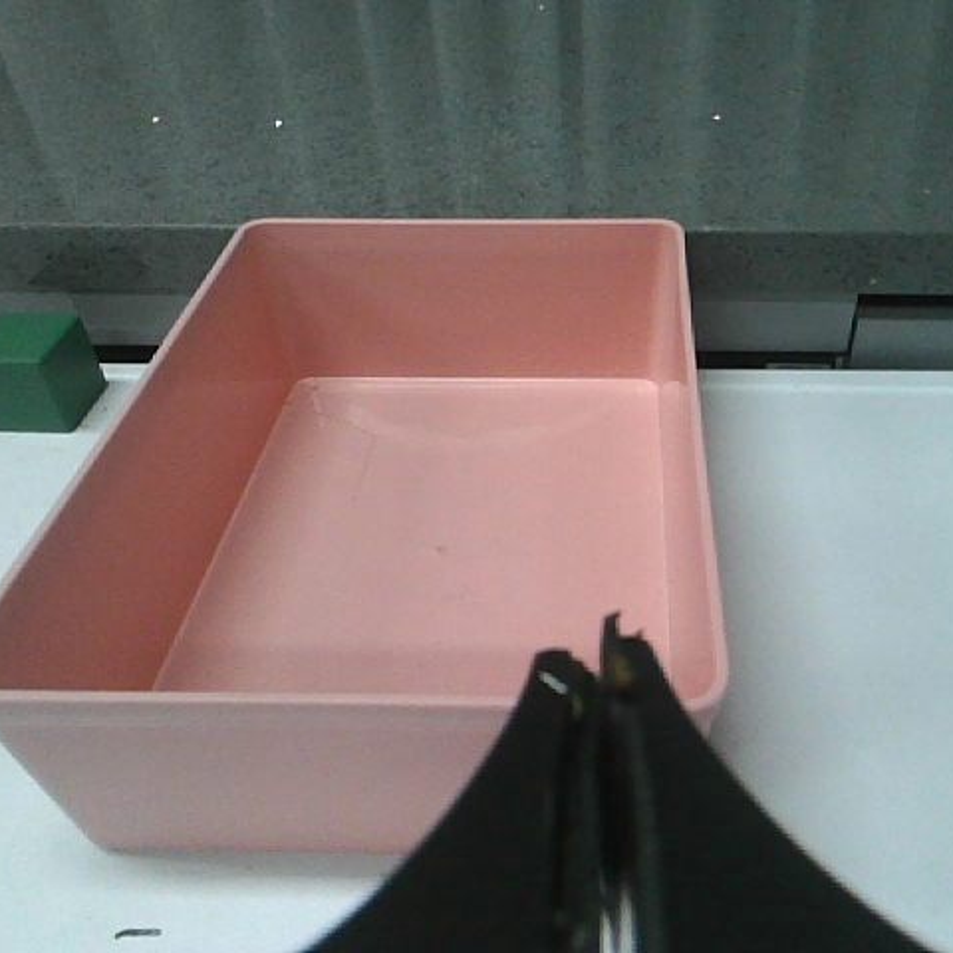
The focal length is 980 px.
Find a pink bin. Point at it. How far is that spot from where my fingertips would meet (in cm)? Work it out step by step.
Where the fingertips would meet: pixel (602, 721), depth ≈ 11.7 cm
Pink bin: pixel (324, 765), depth ≈ 31.3 cm
Forward = object depth − fingertip depth = 31.3 − 11.7 = 19.6 cm
Right of the fingertips ≈ -8.3 cm
Down from the fingertips ≈ 6.7 cm
Straight-line distance = √(forward² + right² + down²) = √(19.6² + (-8.3)² + 6.7²) = 22.3 cm
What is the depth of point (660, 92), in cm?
69.1
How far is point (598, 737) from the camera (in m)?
0.093
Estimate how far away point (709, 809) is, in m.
0.078
